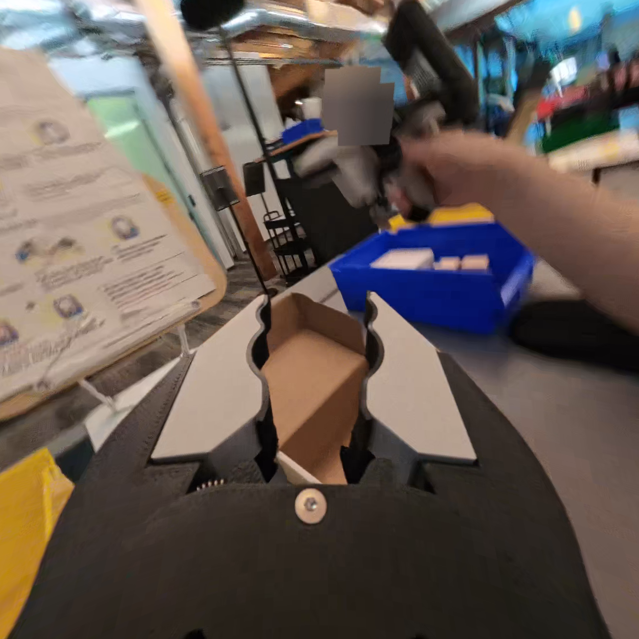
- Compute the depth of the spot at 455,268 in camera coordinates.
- 0.50 meters
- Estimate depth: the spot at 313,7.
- 3.53 meters
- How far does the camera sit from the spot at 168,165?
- 3.57 meters
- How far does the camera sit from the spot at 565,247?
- 0.25 meters
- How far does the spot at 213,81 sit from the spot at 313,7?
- 1.84 meters
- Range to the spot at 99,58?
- 2.90 meters
